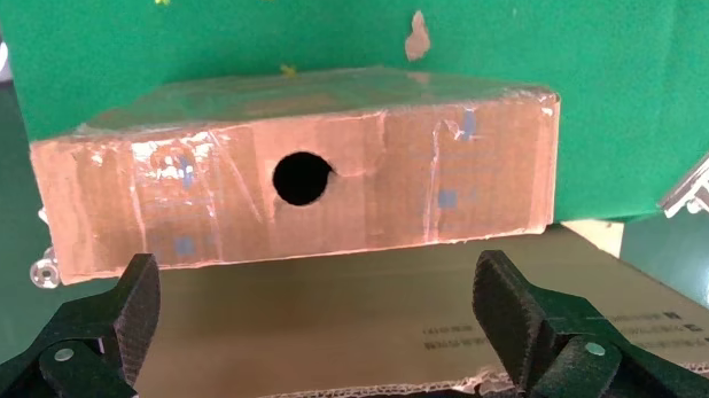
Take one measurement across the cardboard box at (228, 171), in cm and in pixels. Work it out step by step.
Real size ≈ 18.1 cm
Opposite edges: (42, 192), (557, 136)
Apparent size = √((557 − 42)² + (192 − 136)²) = 518 px
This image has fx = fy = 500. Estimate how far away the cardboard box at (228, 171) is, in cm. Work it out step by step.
Distance from the camera = focal length × real size / apparent size = 500 × 18.1 / 518 = 17.5 cm
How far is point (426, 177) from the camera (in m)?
0.17
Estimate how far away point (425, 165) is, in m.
0.17
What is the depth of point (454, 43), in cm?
36.3
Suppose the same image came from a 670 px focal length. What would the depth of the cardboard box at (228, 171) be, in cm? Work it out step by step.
Distance from the camera = focal length × real size / apparent size = 670 × 18.1 / 518 = 23.4 cm
